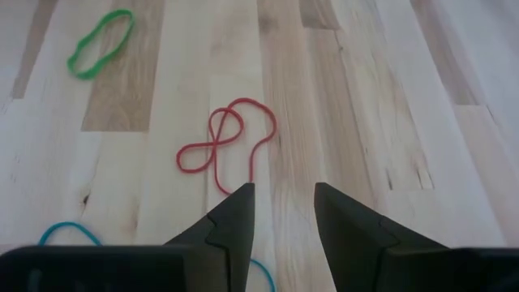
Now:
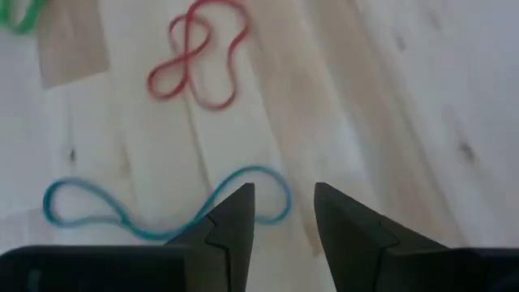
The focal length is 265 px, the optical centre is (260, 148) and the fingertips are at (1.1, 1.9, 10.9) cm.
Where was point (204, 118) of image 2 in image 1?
[216, 199]
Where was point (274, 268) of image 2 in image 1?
out of view
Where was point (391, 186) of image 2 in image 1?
out of view
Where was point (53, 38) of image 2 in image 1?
[105, 92]
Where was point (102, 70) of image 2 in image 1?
[141, 132]
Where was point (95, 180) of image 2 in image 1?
[99, 229]
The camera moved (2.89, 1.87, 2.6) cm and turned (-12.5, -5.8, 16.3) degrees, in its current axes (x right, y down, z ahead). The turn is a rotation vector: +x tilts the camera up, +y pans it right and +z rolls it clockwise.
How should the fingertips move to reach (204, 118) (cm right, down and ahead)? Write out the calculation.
In image 1: (216, 199)
Lens distortion: small
Corrected for the turn = (216, 199) rotated by (12.5, 5.8, -16.3) degrees = (251, 147)
Parallax in x = 251 - 204 = 47 px
Pixels from centre = 251 - 260 = -9 px
Depth = (focal length × move right - pixels from centre × move ahead) / parallax = (265 × 2.89 - (-9) × 2.6) / 47 = (765.85 - (-23.4)) / 47 = 789.25 / 47 = 16.8 cm
Right of the camera = (x - centre x) × depth / focal length = (204 - 260) × 16.8 / 265 = -3.6 cm
Down from the camera = (y - centre y) × depth / focal length = (118 - 148) × 16.8 / 265 = -1.9 cm
From the fingertips = (right, down, depth) - fingertips = (-3.6, -1.9, 16.8) - (1.1, 1.9, 10.9) = (-4.7, -3.8, 5.9) cm
Between the fingers? no
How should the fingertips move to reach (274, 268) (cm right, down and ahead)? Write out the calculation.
In image 1: out of view, so can't triangulate
Estimated depth ≈ 14.3 cm
Right of the camera = (x - centre x) × depth / focal length = (274 - 260) × 14.3 / 265 = 0.8 cm
Down from the camera = (y - centre y) × depth / focal length = (268 - 148) × 14.3 / 265 = 6.5 cm
From the fingertips = (right, down, depth) - fingertips = (0.8, 6.5, 14.3) - (1.1, 1.9, 10.9) = (-0.3, 4.6, 3.4) cm
Between the fingers? no
